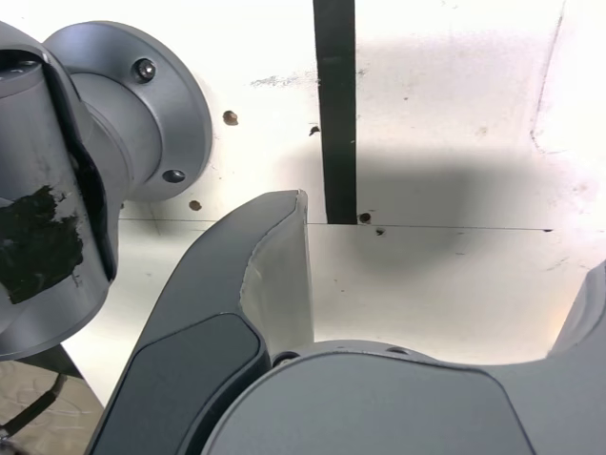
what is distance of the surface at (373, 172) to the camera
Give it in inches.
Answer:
Approximately 9 in.
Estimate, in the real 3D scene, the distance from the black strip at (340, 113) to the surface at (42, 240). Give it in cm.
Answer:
That's roughly 15 cm.
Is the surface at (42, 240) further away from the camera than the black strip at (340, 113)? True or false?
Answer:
False
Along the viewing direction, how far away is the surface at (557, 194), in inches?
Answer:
About 8 in.
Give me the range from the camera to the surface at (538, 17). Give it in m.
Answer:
It's roughly 0.17 m from the lens.
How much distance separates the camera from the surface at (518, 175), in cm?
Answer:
Close to 21 cm.
